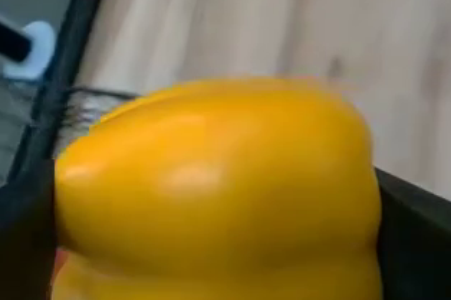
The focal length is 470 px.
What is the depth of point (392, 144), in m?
0.321
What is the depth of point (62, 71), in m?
0.516
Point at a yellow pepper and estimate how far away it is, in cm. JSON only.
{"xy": [220, 208], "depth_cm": 8.2}
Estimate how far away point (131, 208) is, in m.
0.086
